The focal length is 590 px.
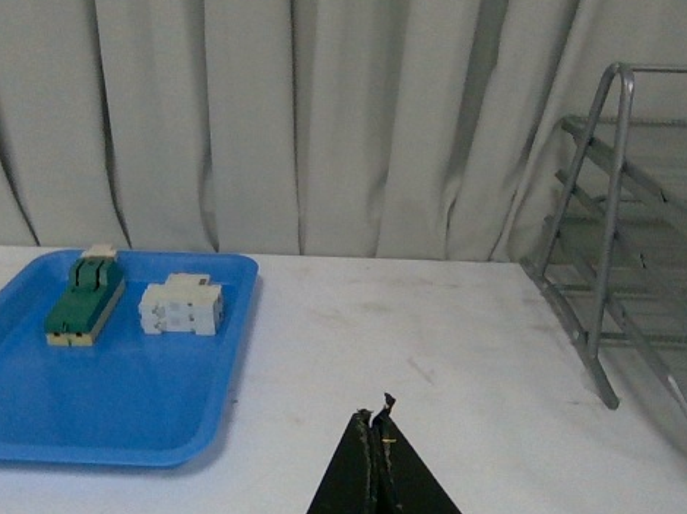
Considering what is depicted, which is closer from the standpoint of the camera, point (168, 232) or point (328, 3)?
point (328, 3)

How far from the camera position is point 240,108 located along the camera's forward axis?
0.638m

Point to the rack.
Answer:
[661, 254]

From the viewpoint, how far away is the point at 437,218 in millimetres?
714

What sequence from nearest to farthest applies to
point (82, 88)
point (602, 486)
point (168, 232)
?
point (602, 486)
point (82, 88)
point (168, 232)

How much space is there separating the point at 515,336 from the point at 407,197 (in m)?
0.205

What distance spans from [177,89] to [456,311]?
387 mm

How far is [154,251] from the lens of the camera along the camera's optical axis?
68.9 centimetres

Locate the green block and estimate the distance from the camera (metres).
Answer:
[86, 304], 0.576 metres

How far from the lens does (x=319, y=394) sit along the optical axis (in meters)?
0.507

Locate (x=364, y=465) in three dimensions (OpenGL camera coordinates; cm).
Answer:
(0.3, -3.0, -8.2)

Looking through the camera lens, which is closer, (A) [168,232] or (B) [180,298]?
(B) [180,298]

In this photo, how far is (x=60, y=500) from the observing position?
390 millimetres

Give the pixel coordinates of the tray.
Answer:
[19,399]

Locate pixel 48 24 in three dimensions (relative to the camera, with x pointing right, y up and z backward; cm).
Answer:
(-30.5, 24.2, -59.8)

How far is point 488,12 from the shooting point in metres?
0.609

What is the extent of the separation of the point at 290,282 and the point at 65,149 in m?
0.305

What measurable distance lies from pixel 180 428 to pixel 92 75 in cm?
40.0

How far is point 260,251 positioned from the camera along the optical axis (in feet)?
2.426

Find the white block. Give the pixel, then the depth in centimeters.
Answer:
(181, 305), 57.2 centimeters

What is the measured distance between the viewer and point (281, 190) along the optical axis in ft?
2.267
